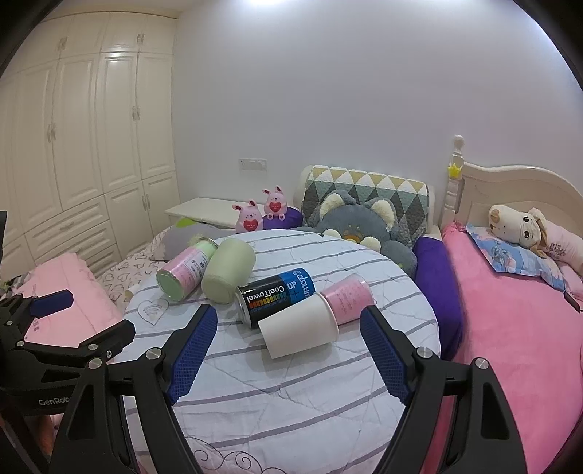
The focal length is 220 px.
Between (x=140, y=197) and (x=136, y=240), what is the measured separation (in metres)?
0.390

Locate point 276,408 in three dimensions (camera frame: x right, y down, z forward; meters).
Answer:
(-0.012, 0.176, 0.203)

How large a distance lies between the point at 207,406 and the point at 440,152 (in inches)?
53.07

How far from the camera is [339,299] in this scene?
0.301 metres

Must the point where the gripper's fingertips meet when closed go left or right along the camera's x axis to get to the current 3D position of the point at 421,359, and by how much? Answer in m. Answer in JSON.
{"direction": "right", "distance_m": 0.050}

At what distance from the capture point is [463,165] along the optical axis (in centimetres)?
82.6

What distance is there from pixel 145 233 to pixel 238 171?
41.78 inches

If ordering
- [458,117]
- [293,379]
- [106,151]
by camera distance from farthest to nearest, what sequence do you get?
[106,151] → [458,117] → [293,379]

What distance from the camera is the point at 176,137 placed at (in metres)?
1.737

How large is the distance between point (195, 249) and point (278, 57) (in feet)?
4.620

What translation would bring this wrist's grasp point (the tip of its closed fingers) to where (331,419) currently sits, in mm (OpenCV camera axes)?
(46, 145, 58)

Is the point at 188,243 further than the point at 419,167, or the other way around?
the point at 188,243

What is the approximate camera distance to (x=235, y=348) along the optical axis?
0.283 meters

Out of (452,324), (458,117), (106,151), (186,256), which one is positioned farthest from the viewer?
(106,151)

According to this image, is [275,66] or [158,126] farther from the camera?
[158,126]

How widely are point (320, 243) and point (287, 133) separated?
102.8 centimetres

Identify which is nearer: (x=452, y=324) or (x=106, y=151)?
(x=452, y=324)

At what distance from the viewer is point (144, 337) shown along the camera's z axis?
27.8 cm

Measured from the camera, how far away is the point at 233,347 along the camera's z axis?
0.932 ft

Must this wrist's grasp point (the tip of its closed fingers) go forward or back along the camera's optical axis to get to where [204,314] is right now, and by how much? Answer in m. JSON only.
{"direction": "back", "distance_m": 0.027}

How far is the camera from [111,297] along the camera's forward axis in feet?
3.032

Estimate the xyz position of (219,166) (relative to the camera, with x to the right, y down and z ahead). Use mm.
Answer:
(-542, -665, 1654)

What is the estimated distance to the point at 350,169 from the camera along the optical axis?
3.968 ft

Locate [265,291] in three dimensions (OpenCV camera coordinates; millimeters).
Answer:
(-30, 58, 309)

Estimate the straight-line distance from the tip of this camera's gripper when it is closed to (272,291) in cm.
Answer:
18.4

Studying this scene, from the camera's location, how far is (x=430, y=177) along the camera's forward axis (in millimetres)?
1001

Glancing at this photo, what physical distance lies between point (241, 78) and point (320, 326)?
1.667 m
